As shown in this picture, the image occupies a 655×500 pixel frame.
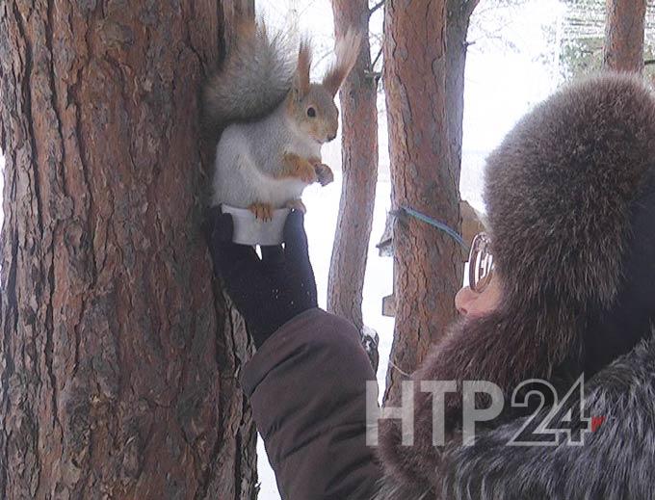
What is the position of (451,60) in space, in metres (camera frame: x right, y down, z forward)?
(0.42, -0.64, 2.28)

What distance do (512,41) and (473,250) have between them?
9.68ft

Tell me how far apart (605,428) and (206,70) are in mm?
484

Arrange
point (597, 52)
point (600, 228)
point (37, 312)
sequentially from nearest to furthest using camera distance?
point (600, 228)
point (37, 312)
point (597, 52)

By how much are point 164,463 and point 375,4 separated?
261 cm

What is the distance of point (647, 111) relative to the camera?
52 cm

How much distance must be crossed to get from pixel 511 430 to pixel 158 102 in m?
0.43

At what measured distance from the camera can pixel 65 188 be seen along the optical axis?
0.63m

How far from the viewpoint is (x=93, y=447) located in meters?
0.65

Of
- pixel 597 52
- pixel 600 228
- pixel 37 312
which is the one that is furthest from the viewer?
pixel 597 52

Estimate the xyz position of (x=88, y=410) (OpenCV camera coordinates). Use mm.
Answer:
(-229, 154, 647)

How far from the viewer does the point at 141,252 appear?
2.14ft

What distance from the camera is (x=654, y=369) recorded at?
0.50m

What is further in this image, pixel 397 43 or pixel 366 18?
pixel 366 18

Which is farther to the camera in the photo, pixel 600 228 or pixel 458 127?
pixel 458 127

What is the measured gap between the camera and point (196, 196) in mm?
682

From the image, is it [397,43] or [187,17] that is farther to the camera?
[397,43]

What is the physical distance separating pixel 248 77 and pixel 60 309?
0.95 feet

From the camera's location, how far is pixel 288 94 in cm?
76

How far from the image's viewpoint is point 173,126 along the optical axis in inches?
25.8

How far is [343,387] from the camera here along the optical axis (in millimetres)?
705

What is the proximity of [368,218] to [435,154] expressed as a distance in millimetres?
664

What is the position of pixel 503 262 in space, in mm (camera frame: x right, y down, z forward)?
(141, 10, 543)
